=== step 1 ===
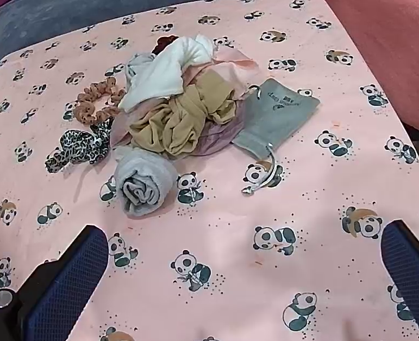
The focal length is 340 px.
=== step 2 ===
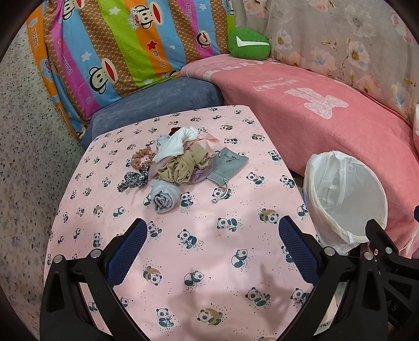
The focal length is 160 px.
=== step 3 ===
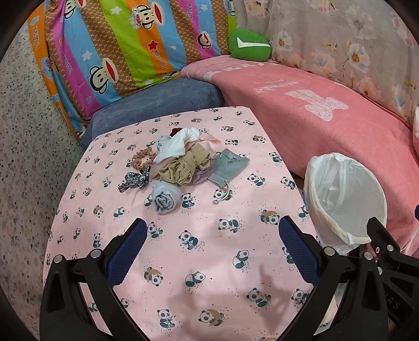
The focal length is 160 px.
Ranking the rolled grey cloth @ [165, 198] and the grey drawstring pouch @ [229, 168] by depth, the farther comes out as the grey drawstring pouch.
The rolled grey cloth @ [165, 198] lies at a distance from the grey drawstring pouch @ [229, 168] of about 148 millimeters.
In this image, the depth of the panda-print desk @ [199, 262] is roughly 227 millimeters.
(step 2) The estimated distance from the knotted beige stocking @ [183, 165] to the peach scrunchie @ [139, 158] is 187 millimeters.
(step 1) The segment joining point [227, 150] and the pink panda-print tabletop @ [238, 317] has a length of 162 millimeters.
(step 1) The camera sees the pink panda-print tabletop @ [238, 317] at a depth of 238 millimeters.
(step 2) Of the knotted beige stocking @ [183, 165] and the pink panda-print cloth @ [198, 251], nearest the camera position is the pink panda-print cloth.
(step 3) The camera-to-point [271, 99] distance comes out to 512 millimeters.
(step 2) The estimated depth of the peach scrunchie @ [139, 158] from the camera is 406 millimeters.
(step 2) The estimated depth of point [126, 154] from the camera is 433 millimeters.
